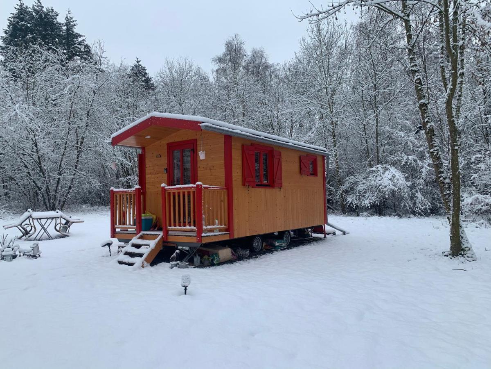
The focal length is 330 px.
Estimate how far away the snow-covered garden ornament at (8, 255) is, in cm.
629.7
